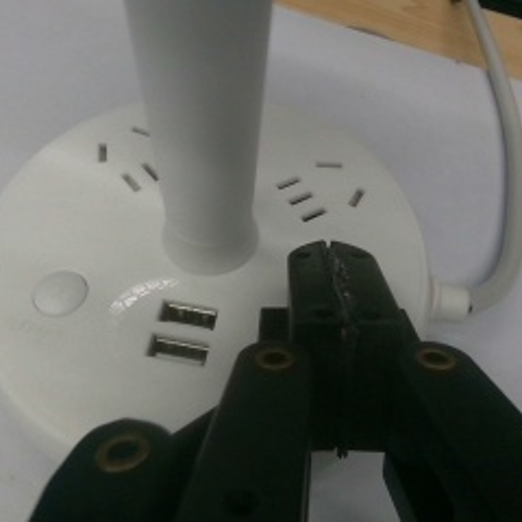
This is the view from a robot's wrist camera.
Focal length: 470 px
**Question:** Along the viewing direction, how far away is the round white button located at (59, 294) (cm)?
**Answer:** The camera is 11.0 centimetres from the round white button located at (59, 294).

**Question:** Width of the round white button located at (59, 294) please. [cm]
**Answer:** Best guess: 1.2 centimetres.

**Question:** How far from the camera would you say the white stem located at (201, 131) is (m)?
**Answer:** It's 0.083 metres away.

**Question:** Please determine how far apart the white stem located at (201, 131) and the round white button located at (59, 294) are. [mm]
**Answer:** Approximately 56 millimetres.

